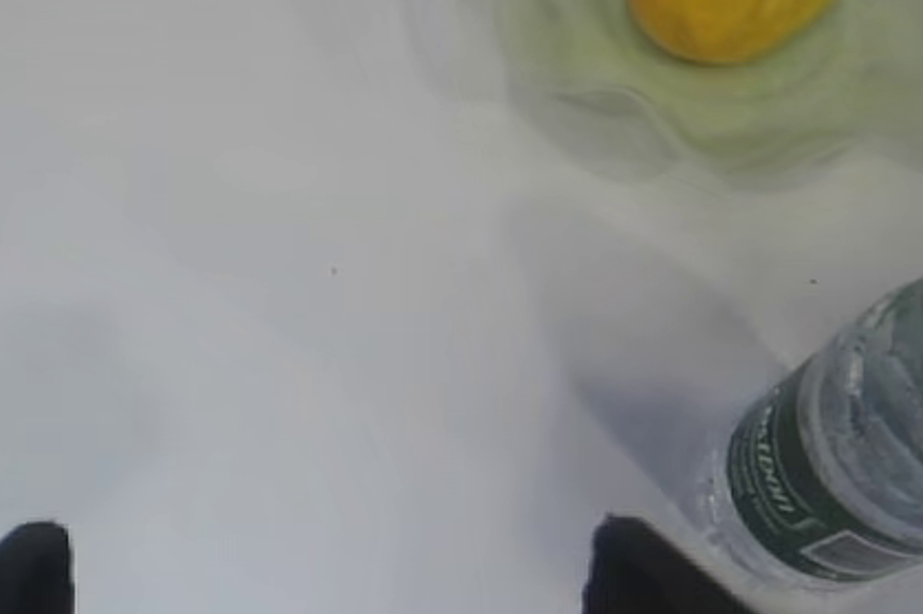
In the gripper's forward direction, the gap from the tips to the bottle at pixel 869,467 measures 4.8 in.
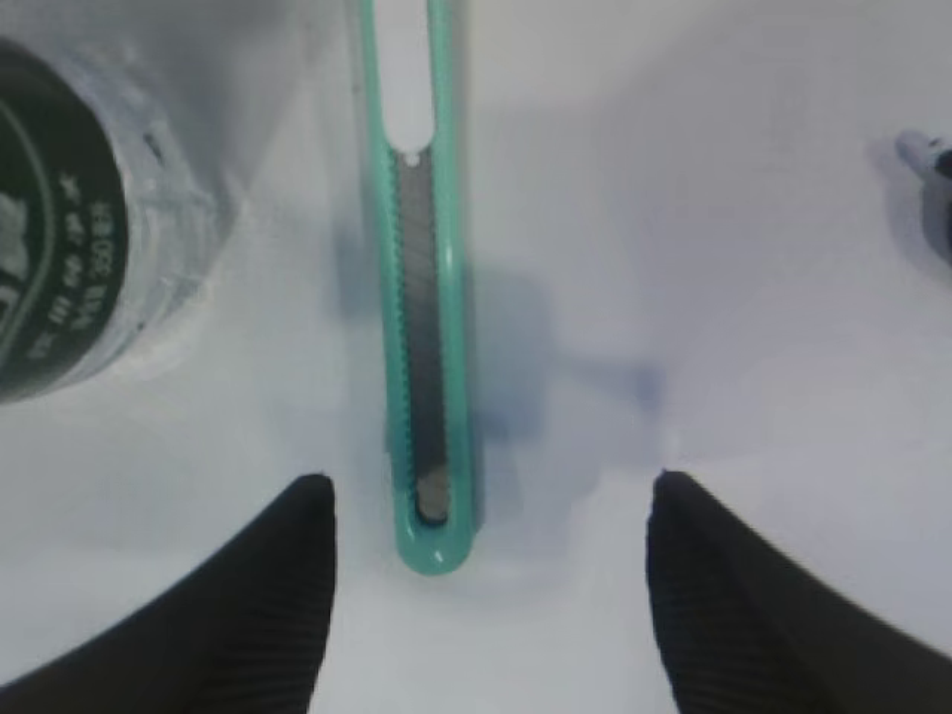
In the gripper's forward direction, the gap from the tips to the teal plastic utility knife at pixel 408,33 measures 1.7 in.
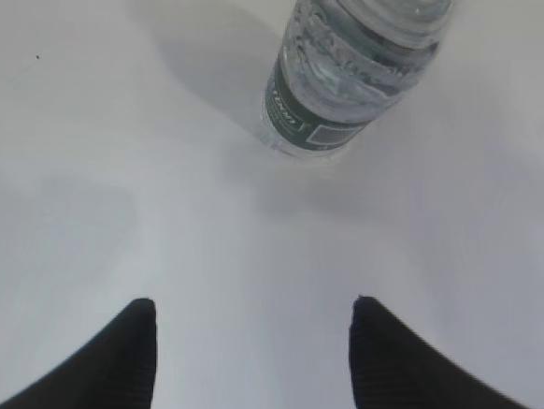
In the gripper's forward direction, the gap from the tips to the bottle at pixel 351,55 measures 2.6 in.
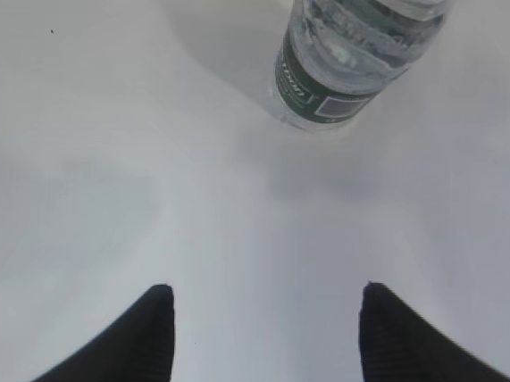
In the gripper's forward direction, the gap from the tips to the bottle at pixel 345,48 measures 3.0 in.
